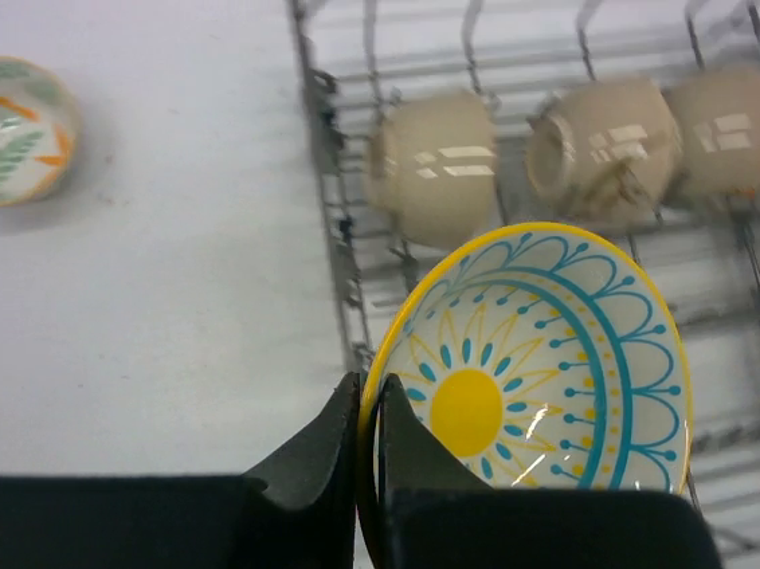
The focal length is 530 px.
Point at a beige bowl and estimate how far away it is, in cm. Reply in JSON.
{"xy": [430, 154], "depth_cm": 34.0}
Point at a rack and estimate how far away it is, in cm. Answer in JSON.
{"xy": [733, 274], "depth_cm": 46.6}
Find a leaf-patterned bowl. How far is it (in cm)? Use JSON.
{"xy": [18, 110], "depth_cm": 43.4}
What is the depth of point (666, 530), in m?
0.032
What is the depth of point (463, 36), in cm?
49.4
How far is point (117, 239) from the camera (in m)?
0.443
